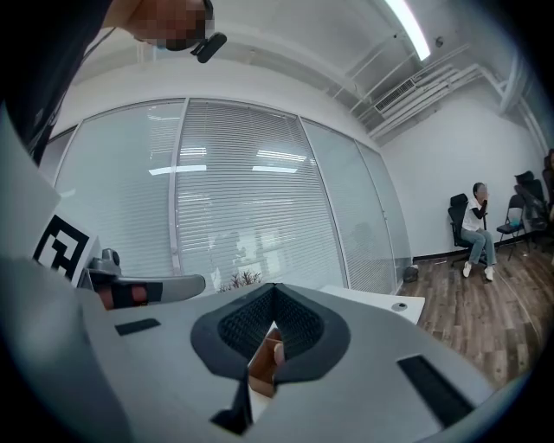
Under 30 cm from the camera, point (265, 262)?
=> Nope
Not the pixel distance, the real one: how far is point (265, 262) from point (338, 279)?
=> 61.4 cm
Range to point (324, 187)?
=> 105.2 cm
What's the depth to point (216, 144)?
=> 77.4 cm
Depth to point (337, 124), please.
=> 155.2 cm
